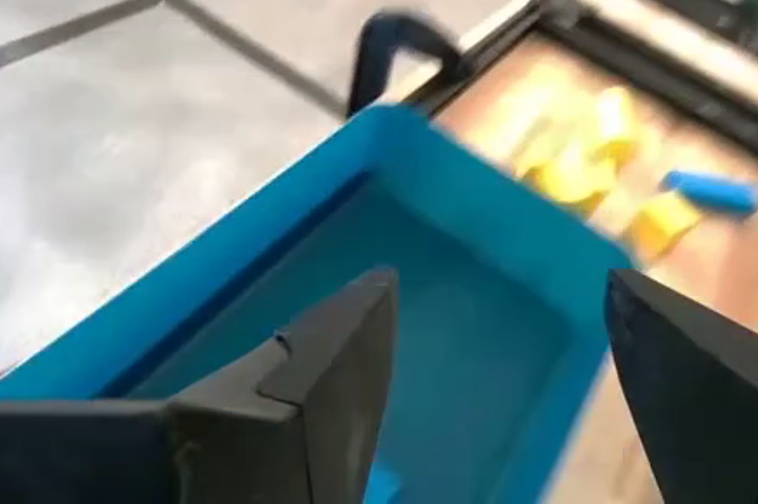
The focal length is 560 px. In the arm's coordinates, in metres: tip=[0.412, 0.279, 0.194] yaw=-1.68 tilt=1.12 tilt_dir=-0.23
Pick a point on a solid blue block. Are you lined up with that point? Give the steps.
Solid blue block: pixel (717, 193)
Going straight down, the gripper lands: below the image
Error right in the image ~ 0.247 m
Error up in the image ~ 0.253 m
Image right, in the arm's axes = (cos(yaw), sin(yaw)) = (cos(-1.68), sin(-1.68)) = (-0.109, -0.994)
Image up, in the arm's axes = (-sin(yaw), cos(yaw)) = (0.994, -0.109)
Move = error right * image right + error up * image up = 0.247 * (-0.109, -0.994) + 0.253 * (0.994, -0.109) = (0.225, -0.273) m
Goal = tip + move = (0.412, 0.279) + (0.225, -0.273) = (0.637, 0.006) m
Distance to move = sqrt(0.225**2 + (-0.273)**2) = 0.354 m
Lined up (within 0.02 m)? 0.354 >= 0.02, so no
